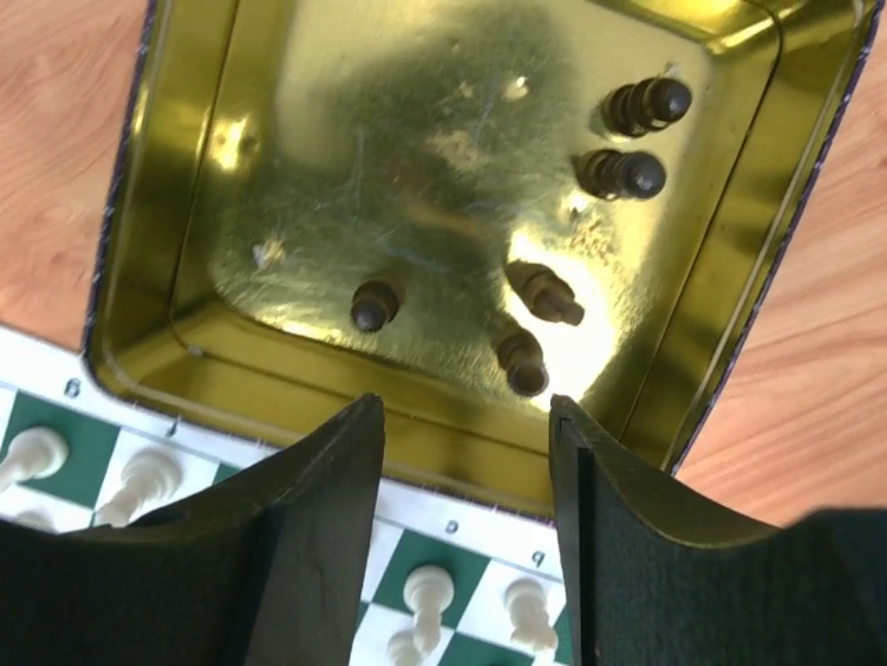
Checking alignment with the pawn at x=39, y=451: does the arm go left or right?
left

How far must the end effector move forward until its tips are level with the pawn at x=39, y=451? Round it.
about 2 cm

